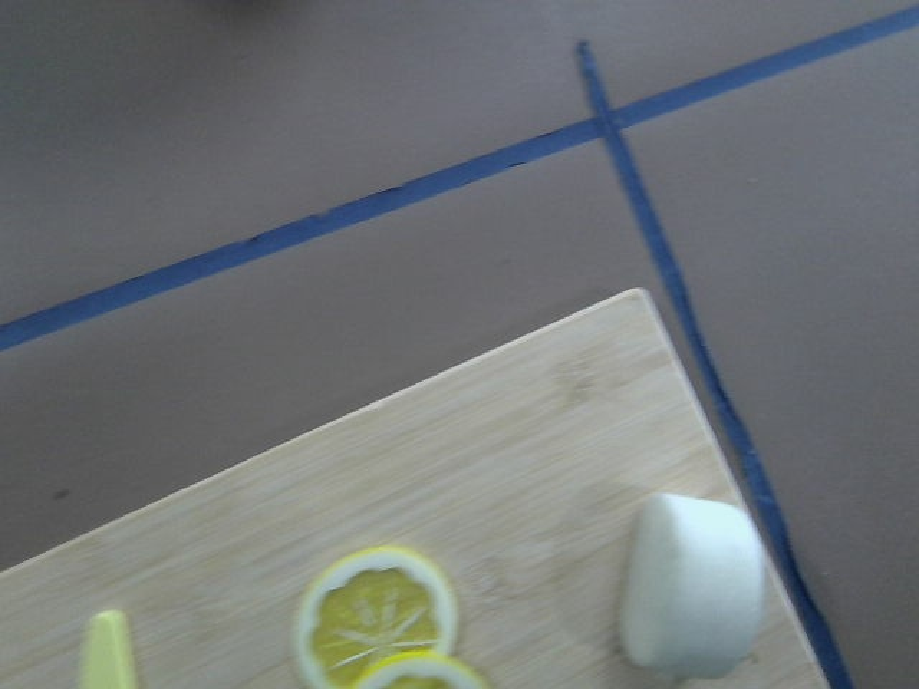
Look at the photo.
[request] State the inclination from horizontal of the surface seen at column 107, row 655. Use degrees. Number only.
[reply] 1
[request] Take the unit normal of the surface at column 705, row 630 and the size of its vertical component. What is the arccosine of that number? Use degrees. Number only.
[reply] 13
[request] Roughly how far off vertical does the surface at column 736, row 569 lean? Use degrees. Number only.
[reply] 75
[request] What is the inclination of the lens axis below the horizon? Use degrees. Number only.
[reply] 80
